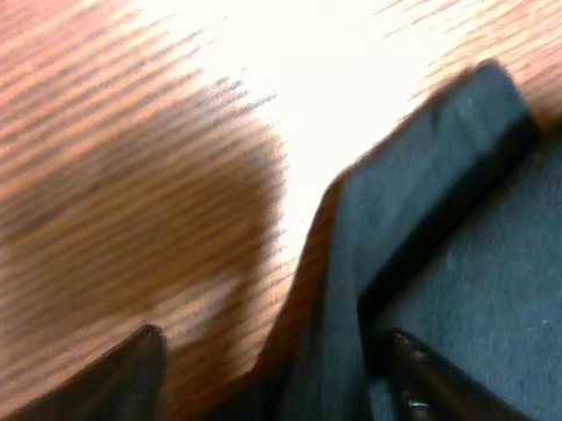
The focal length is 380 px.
[request] What's the depth to the spot at pixel <376, 56>? In meters, please. No need to be exact.
[reply] 0.11
[request] How distant is the spot at pixel <528, 151> from the spot at pixel <266, 332>? In meters, please. No need to be exact.
[reply] 0.09
[request] How long would a straight line from the spot at pixel <46, 353> to the spot at pixel <197, 154> be? In meters, please. No need to be exact.
[reply] 0.07
[request] Camera distance of the spot at pixel <528, 151>? In meters, please. No need to be exact.
[reply] 0.11
